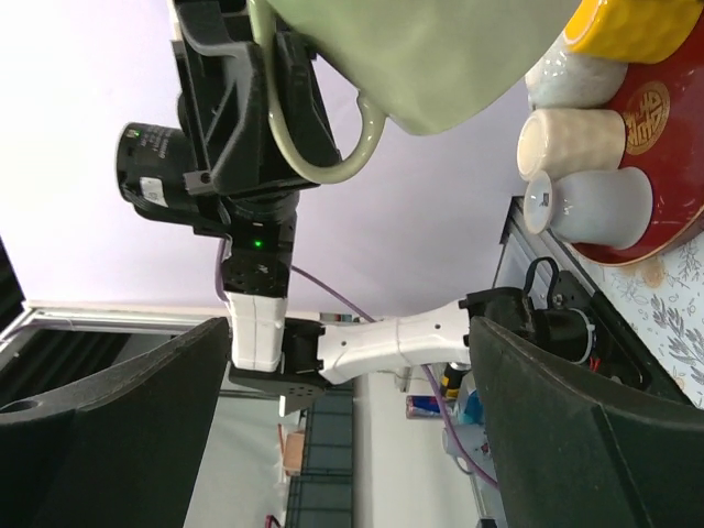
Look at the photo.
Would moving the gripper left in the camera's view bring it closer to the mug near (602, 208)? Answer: no
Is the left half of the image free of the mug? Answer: yes
